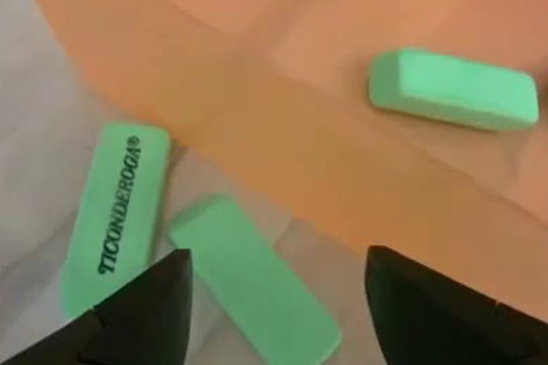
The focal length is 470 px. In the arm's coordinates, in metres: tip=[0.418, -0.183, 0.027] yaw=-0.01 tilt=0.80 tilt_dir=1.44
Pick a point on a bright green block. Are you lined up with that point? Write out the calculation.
Bright green block: pixel (443, 88)
Spot straight below the gripper: (267, 300)
Offset right in the image ≈ 0.062 m
Offset up in the image ≈ 0.074 m
Image right, in the arm's axes = (cos(yaw), sin(yaw)) = (cos(-0.01), sin(-0.01)) = (1.000, -0.010)
Image up, in the arm's axes = (-sin(yaw), cos(yaw)) = (0.010, 1.000)
Move = offset right · image right + offset up · image up = 0.062 · (1.000, -0.010) + 0.074 · (0.010, 1.000) = (0.063, 0.073) m
Target = tip + move = (0.418, -0.183) + (0.063, 0.073) = (0.481, -0.110) m
Length of the move = √(0.063² + 0.073²) = 0.096 m
Lined up (within 0.02 m)? 0.096 ≥ 0.02, so no
